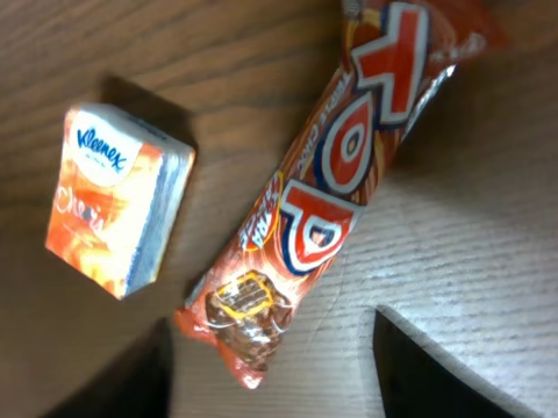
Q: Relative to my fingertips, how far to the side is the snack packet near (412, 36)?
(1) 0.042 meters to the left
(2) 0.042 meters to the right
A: 2
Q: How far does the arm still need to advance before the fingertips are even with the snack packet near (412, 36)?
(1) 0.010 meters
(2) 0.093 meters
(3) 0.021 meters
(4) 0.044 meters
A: 4
